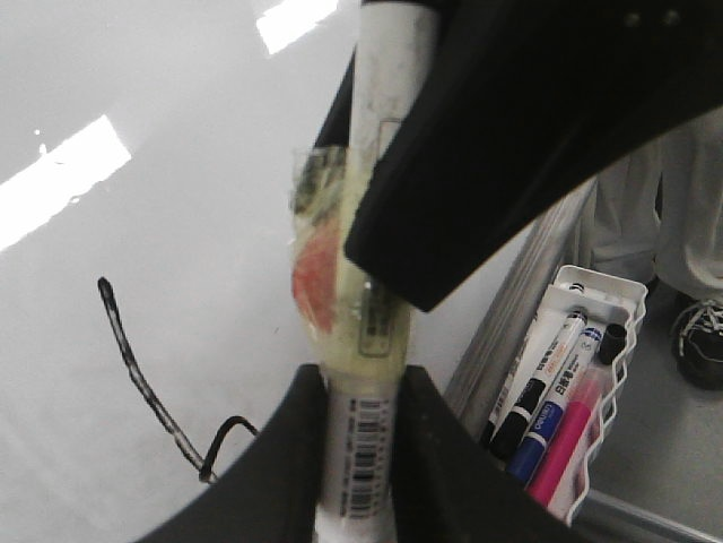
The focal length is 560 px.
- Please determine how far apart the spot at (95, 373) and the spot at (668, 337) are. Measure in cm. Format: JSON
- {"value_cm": 133.6}
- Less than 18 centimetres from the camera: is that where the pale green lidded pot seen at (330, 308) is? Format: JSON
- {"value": null}
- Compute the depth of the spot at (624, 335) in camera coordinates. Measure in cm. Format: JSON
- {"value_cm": 42.9}
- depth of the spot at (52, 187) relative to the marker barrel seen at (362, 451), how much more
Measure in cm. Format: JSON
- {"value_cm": 8.3}
